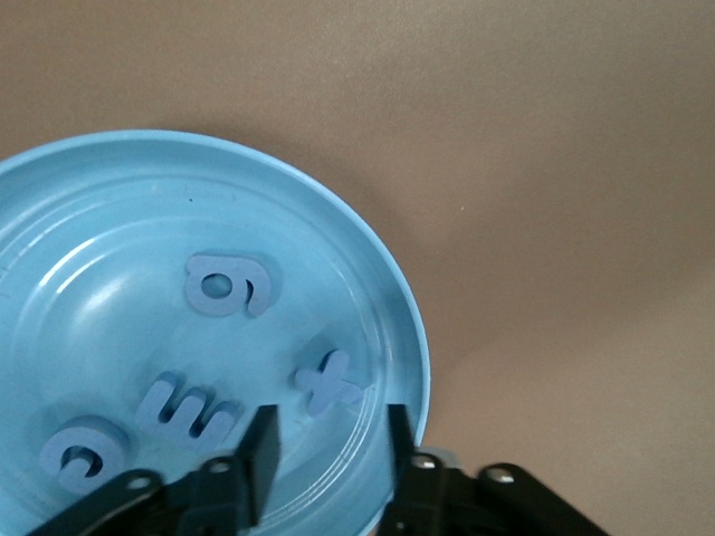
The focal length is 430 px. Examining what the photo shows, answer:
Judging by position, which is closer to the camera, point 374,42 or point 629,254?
point 374,42

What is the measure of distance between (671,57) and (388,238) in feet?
0.493

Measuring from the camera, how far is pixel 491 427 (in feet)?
0.701

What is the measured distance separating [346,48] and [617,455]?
24.0cm

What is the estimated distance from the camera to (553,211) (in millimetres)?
194

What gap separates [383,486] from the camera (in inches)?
7.13

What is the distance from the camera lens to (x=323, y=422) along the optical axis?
0.623 feet

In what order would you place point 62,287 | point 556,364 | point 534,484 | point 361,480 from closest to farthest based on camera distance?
point 534,484 → point 62,287 → point 361,480 → point 556,364

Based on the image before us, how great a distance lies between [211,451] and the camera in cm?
18.4

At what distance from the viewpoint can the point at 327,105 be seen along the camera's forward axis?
171 mm

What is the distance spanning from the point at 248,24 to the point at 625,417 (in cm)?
25.6

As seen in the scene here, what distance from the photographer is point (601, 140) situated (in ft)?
0.628

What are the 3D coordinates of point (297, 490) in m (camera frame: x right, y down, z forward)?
(-0.028, 0.100, 0.194)

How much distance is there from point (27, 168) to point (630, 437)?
0.291m

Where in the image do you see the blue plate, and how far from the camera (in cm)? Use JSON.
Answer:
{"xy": [369, 257], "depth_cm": 16.7}

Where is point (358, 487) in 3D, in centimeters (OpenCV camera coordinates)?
(-0.1, 9.5, 18.7)

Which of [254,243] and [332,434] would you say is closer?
[254,243]

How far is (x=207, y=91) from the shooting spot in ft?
0.537
